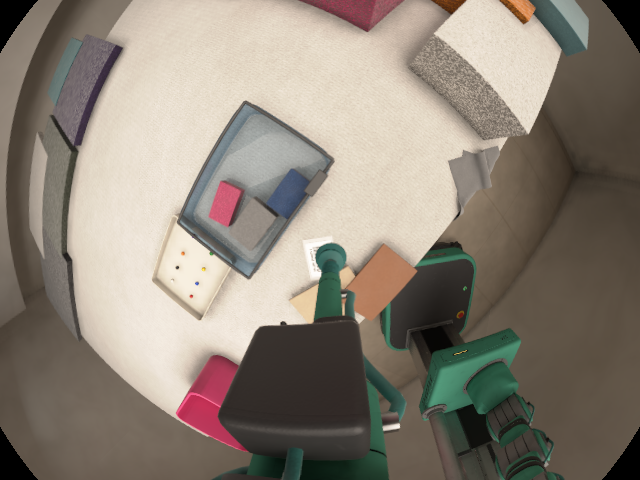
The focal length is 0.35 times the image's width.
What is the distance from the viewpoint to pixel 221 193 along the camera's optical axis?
39.6cm

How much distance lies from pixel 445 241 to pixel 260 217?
44.16 inches

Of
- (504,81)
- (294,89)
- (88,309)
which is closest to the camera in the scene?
(504,81)

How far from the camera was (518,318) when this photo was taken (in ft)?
3.269

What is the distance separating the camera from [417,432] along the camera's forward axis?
1.054 m

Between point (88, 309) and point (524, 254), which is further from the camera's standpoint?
point (524, 254)

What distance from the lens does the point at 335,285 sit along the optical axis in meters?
0.156

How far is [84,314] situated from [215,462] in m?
1.599

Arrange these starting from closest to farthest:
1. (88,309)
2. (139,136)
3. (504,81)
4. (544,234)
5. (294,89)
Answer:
(504,81), (294,89), (139,136), (88,309), (544,234)

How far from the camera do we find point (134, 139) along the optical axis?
1.279 feet

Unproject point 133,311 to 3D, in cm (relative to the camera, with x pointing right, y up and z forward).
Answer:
(-64.0, -24.5, 55.1)

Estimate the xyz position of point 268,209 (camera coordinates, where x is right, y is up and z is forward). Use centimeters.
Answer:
(-9.5, 5.7, 40.4)

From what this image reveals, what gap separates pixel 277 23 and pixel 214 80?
0.605ft

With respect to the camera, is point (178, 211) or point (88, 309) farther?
point (88, 309)

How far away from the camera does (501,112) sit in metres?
0.239

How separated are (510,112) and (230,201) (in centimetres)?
52.2

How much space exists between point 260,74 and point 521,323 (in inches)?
69.76

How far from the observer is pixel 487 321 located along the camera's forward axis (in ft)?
4.038

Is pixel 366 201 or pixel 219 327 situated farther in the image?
pixel 219 327

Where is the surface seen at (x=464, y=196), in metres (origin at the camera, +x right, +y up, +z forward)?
(0.299, 0.090, 0.390)

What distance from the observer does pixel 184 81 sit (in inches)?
13.75

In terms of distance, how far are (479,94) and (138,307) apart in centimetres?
102.1

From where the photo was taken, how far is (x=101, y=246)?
489 millimetres
